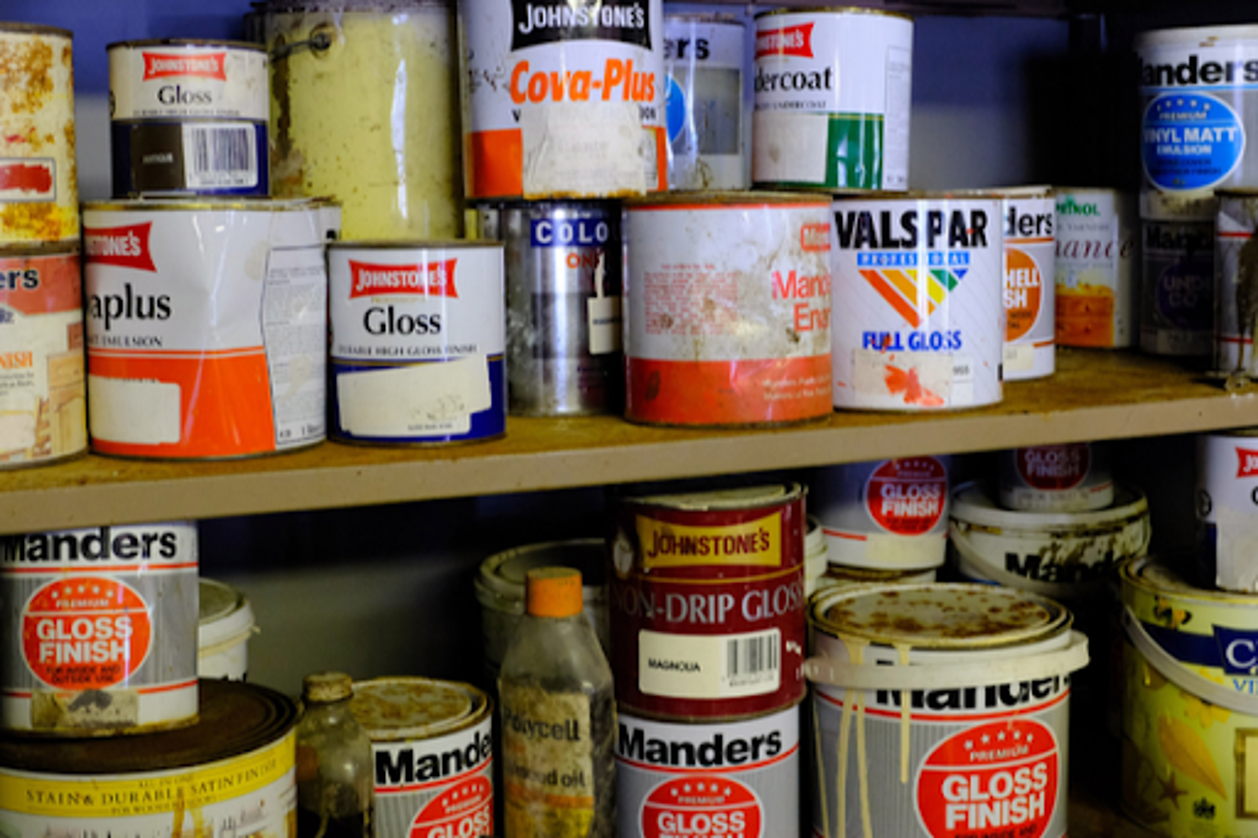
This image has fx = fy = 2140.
### Can you measure the paint can @ (205,328) to the white paint can @ (917,303)?
a: 1.0 feet b: 0.7 feet c: 0.5 feet d: 1.5 feet
d: 1.5 feet

### Depth to the plastic bottle @ (556,718), please.
a: 9.1 feet b: 4.5 feet
b: 4.5 feet

### what is distance of the rusty paint tin @ (728,308) to the camera
a: 4.4 feet b: 1.4 feet c: 2.4 feet d: 7.8 feet
a: 4.4 feet

### Say whether the round logo sticker @ (84,632) is located less than 5 feet from the camera that shot this.
a: Yes b: No
a: Yes

### Give me the depth of pixel (984,669).
a: 6.7 feet b: 4.7 feet
b: 4.7 feet

### How far off is the white paint can @ (917,303) from whoever took this picture?
a: 4.6 feet b: 9.6 feet c: 20.2 feet
a: 4.6 feet

### What depth would a depth sensor at the camera report for the paint can @ (205,328)?
a: 7.6 feet b: 4.1 feet
b: 4.1 feet

